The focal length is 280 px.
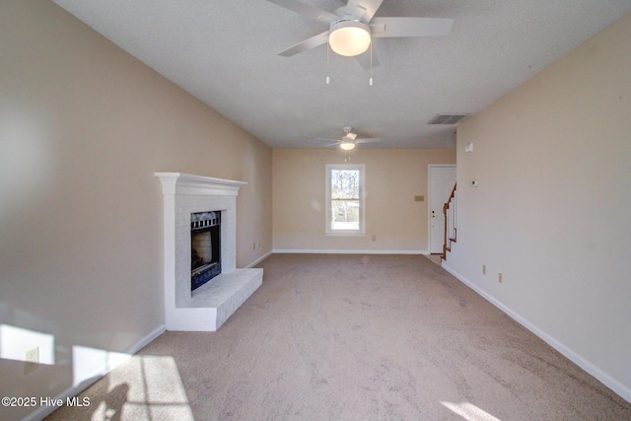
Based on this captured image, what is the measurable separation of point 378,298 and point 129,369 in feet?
9.03

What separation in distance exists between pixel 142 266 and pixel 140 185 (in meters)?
0.71

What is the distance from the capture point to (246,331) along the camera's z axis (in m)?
2.76

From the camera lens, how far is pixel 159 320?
2.70m

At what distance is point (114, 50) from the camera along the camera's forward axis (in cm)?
219

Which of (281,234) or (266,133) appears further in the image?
(281,234)

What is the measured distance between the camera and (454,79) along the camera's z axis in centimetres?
283

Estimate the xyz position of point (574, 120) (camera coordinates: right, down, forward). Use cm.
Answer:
(212, -74, 229)

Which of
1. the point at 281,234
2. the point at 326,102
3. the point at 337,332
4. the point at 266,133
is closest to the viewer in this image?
the point at 337,332

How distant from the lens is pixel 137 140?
7.89 feet

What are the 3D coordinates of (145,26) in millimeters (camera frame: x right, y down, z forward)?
(-1203, -1304, 1979)

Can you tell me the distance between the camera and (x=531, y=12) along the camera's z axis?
183 centimetres

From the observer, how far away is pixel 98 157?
6.64 ft

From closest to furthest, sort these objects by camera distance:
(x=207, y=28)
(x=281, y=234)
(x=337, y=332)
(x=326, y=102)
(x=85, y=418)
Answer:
(x=85, y=418)
(x=207, y=28)
(x=337, y=332)
(x=326, y=102)
(x=281, y=234)

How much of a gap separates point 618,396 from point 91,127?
4019 millimetres

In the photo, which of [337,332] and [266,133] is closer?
[337,332]

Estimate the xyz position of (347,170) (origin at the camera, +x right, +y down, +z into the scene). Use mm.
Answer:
(787, -992, 6871)

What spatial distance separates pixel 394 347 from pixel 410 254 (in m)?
4.46

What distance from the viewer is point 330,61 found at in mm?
2490

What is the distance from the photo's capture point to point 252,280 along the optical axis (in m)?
3.86

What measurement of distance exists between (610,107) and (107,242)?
3.79m

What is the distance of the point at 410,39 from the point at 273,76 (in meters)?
1.31

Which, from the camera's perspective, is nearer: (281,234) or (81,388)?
(81,388)
